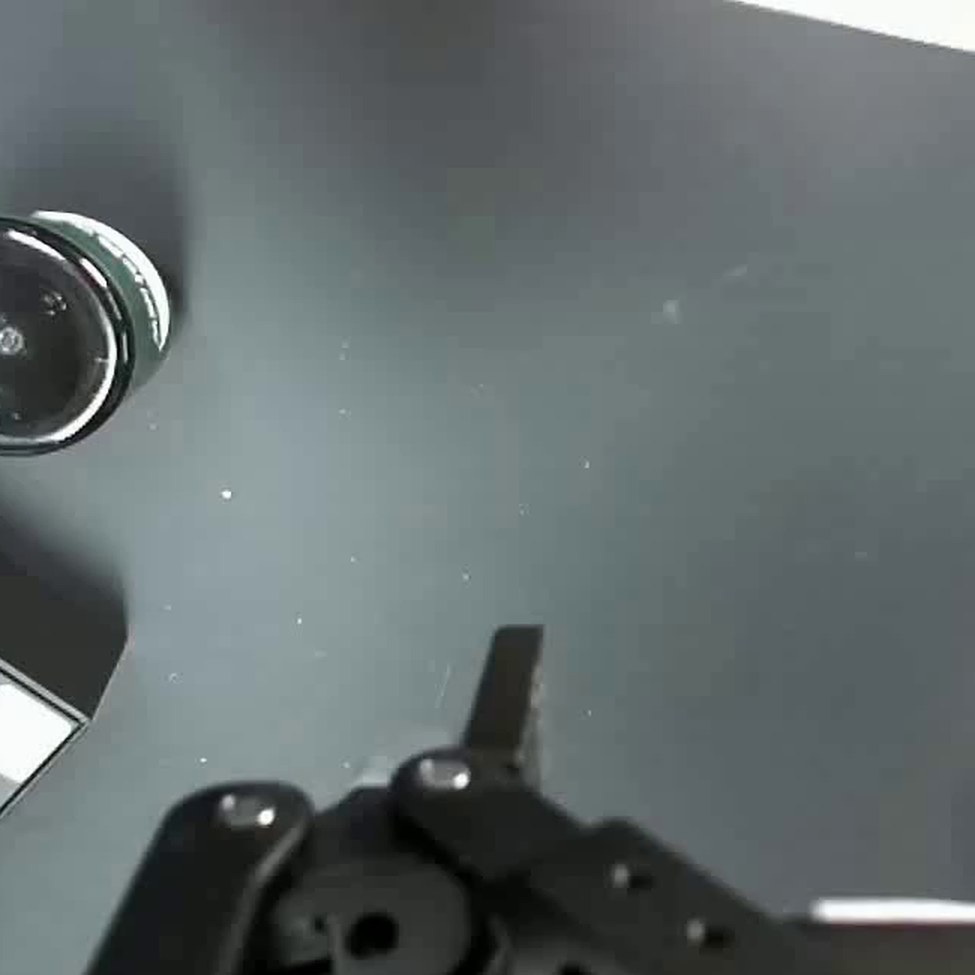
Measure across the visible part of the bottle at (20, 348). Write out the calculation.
Physical size ≈ 6.2 cm
Opposite edges: (12, 217), (28, 455)
Size in pixels = √((28 − 12)² + (455 − 217)²) = 239 px
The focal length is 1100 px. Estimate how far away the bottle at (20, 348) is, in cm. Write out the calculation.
Distance from the camera = focal length × physical size / size in pixels = 1100 × 6.2 / 239 = 28.5 cm
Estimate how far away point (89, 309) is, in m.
0.29
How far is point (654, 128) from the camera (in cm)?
43.0
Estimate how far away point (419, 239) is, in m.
0.42
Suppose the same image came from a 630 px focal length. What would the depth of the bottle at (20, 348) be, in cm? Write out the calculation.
Distance from the camera = focal length × physical size / size in pixels = 630 × 6.2 / 239 = 16.3 cm
